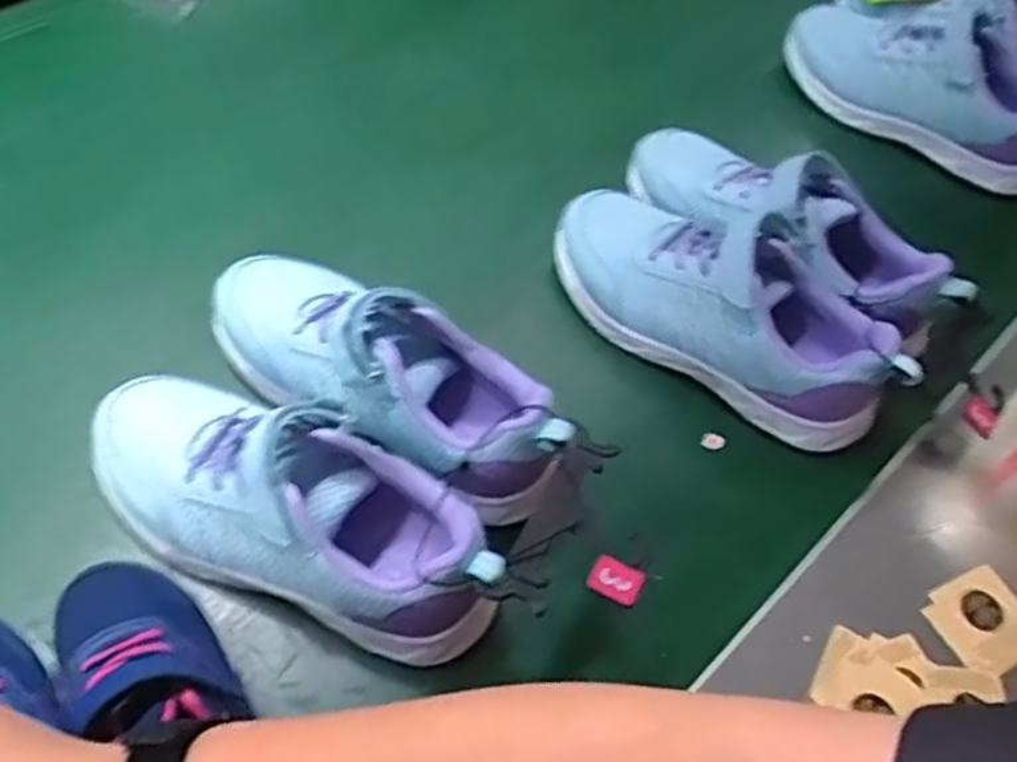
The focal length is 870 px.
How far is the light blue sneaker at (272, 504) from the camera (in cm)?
45.7
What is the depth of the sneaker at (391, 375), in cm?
49.7
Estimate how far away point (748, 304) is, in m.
0.514
